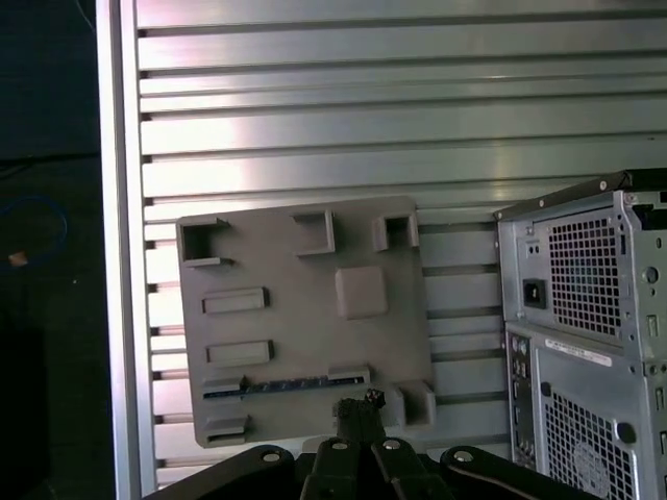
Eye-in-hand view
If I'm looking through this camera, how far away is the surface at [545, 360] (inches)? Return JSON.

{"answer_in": 12.1}

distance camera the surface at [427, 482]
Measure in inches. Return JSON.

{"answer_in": 3.5}

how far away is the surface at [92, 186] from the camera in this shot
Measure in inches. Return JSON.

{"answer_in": 47.5}

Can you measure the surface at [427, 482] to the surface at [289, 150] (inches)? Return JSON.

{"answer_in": 13.1}

